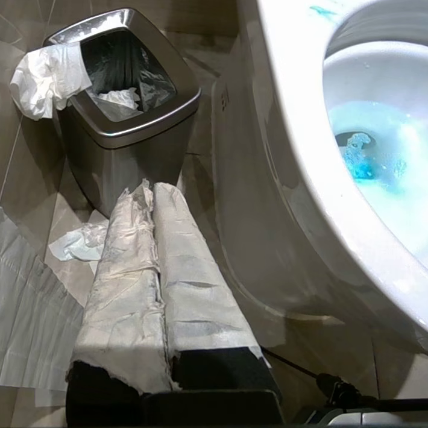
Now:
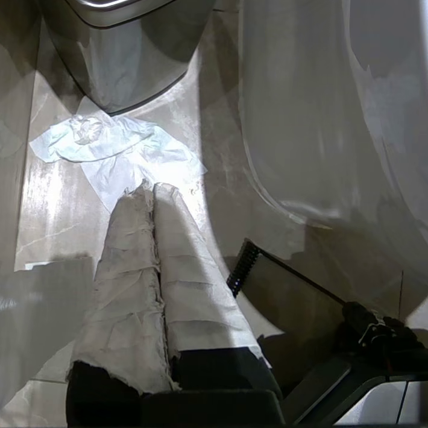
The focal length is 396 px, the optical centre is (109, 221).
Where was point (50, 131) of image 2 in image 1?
[66, 235]
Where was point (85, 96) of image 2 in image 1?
[95, 210]
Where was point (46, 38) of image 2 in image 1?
[67, 170]
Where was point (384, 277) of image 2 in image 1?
[358, 365]
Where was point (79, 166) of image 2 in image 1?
[88, 264]
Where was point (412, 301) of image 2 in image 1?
[390, 390]
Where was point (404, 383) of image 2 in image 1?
[360, 414]
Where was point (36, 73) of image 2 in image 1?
[58, 194]
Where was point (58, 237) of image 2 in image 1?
hidden
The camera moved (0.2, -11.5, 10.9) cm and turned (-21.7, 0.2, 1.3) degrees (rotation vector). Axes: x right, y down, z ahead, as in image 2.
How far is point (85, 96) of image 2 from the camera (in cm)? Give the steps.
Same point in image 1: (95, 210)
Lens distortion: small
Without the rotation = (95, 210) rotated by (21.7, -0.2, -1.3) degrees = (90, 51)
Parallax in y = 51 - 96 = -45 px
Pixels from centre = 51 - 221 = -170 px
Depth = (focal length * move down - pixels from centre * move ahead) / parallax = (396 * (-11.5) - (-170) * 10.9) / (-45) = (-4554 - (-1853)) / (-45) = -2701 / (-45) = 60.0 cm
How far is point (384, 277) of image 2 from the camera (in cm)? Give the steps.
Same point in image 1: (358, 365)
Lens distortion: small
Without the rotation = (358, 365) rotated by (21.7, -0.2, -1.3) degrees = (343, 204)
Parallax in y = 204 - 277 = -73 px
Pixels from centre = 204 - 221 = -17 px
Depth = (focal length * move down - pixels from centre * move ahead) / parallax = (396 * (-11.5) - (-17) * 10.9) / (-73) = (-4554 - (-185.3)) / (-73) = -4368.7 / (-73) = 59.8 cm
